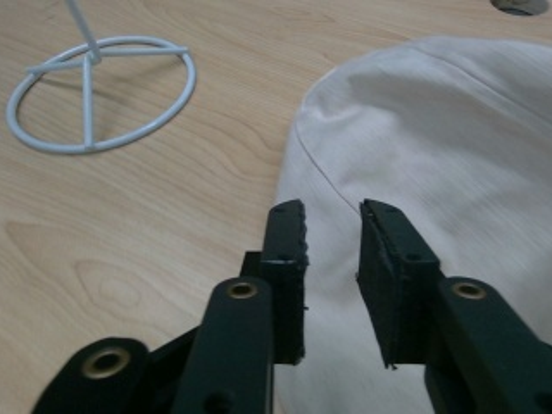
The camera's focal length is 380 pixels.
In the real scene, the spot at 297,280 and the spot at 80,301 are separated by 15 cm, point to point.
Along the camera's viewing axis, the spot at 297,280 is 8 cm out.
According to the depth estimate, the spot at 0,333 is 18 cm from the camera.
